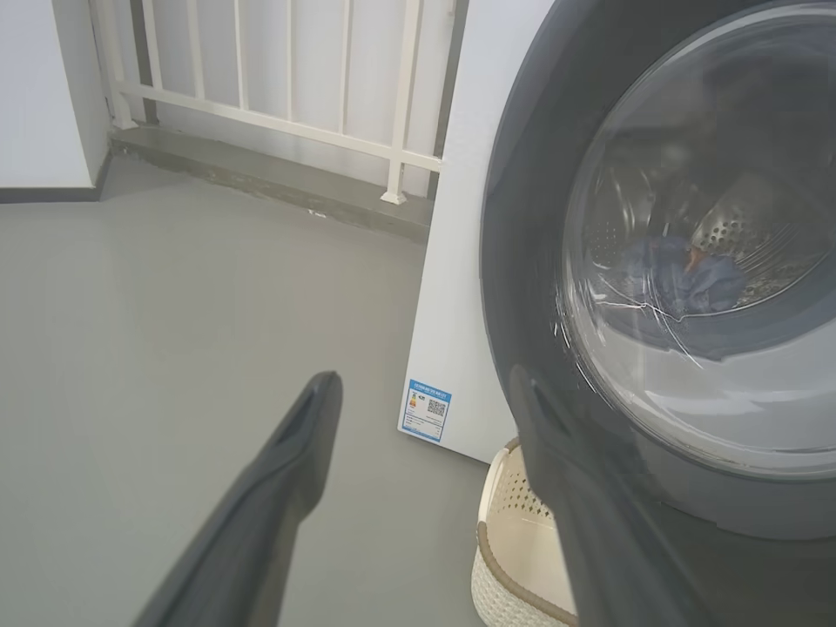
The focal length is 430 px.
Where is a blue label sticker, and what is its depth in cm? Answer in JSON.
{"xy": [428, 401], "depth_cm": 61.4}
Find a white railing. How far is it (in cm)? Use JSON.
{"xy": [401, 158], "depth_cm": 117.9}
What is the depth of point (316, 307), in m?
0.94
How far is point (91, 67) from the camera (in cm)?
114.1
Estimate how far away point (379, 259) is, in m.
1.15
